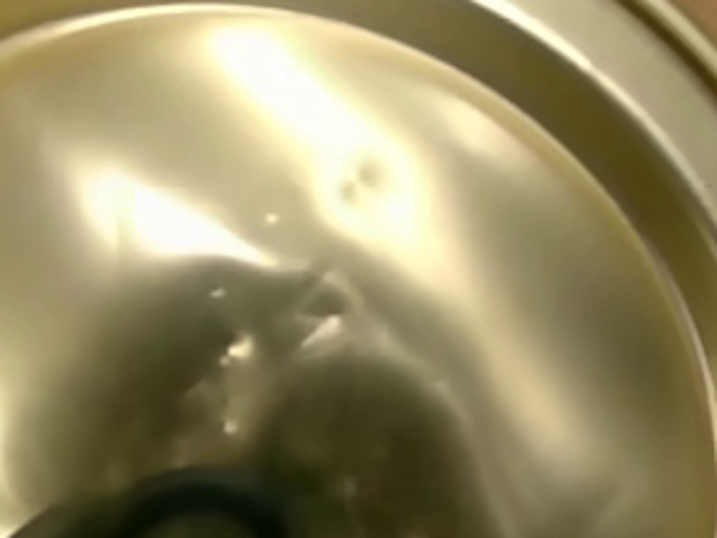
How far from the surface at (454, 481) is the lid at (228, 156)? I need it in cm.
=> 5.3 cm.
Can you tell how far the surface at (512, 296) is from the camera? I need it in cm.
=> 13.8 cm.
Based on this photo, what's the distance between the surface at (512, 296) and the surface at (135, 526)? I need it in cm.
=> 5.7 cm.
